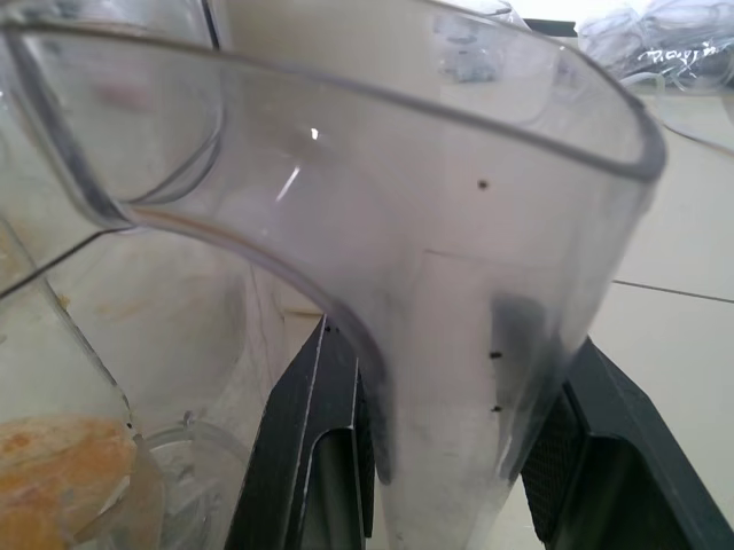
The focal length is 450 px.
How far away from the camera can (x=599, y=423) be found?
62mm

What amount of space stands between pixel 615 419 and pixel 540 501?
1.9cm

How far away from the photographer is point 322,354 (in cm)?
7.3

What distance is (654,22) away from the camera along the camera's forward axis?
0.418 m

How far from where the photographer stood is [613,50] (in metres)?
0.417

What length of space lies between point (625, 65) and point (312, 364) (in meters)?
0.468

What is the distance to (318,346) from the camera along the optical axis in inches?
2.94

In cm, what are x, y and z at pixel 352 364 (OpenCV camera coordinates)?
(-0.1, 1.4, 7.1)

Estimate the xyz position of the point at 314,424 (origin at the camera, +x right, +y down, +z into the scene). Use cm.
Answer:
(-0.6, 2.1, 6.2)

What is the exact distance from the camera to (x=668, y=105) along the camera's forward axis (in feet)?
1.266

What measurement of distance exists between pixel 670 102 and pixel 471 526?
0.442 metres

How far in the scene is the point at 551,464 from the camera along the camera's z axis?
0.224 ft

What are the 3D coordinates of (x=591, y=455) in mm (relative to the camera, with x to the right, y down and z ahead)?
(32, 25, 62)

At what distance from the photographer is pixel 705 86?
38.2 cm

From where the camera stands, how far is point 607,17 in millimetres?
447
